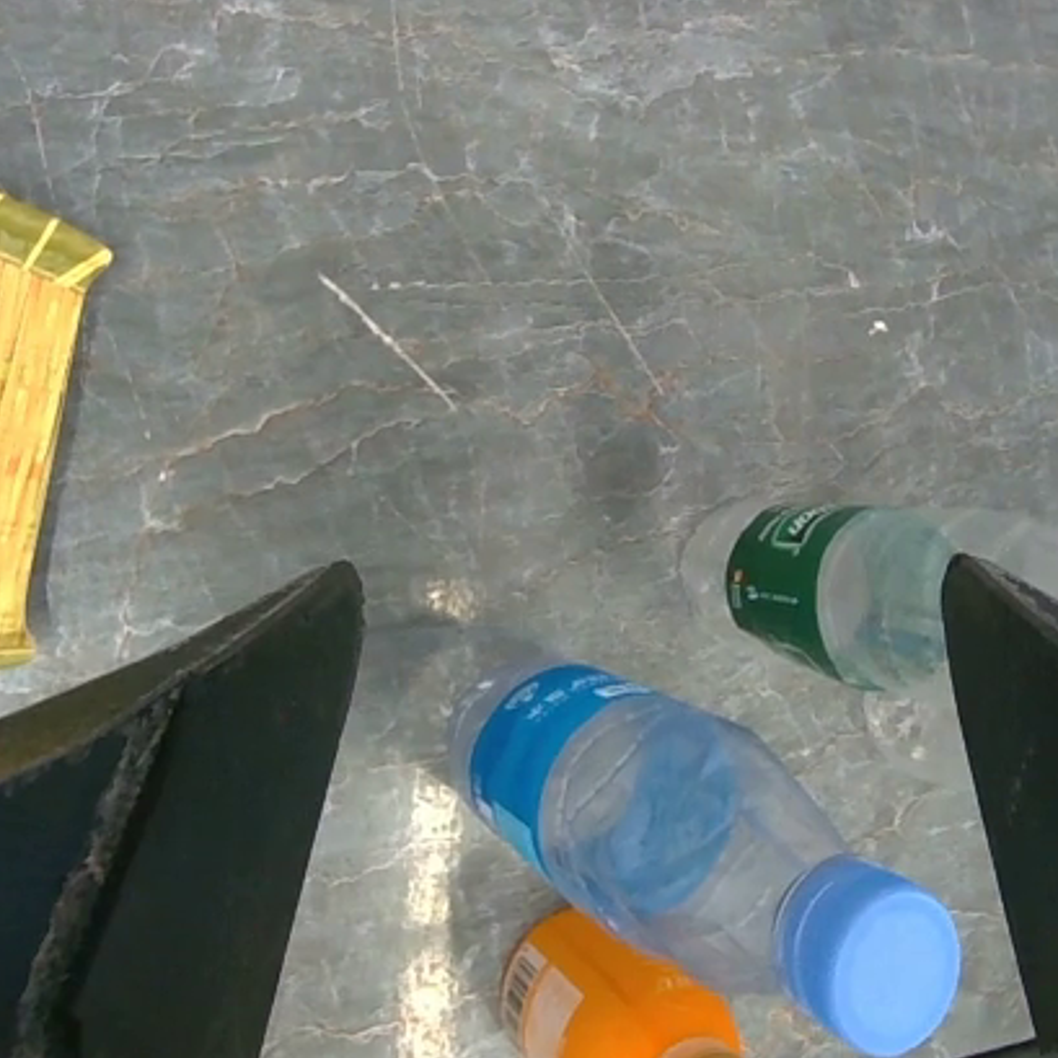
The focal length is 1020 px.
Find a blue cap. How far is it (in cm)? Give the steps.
Location: (867, 950)
Edge pixels: (789, 894), (948, 1013)
Apparent size = √((948 − 789)² + (1013 − 894)²) = 199 px
Physical size ≈ 3.8 cm
Depth = focal length × physical size / apparent size = 1020 × 3.8 / 199 = 19.5 cm
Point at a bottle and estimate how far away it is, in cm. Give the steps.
Location: (650, 808)
Edge pixels: (650, 954), (764, 745)
Apparent size = √((764 − 650)² + (954 − 745)²) = 238 px
Physical size ≈ 5.6 cm
Depth = focal length × physical size / apparent size = 1020 × 5.6 / 238 = 24.0 cm
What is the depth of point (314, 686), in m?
0.127
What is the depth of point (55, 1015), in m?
0.073
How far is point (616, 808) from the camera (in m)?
0.255
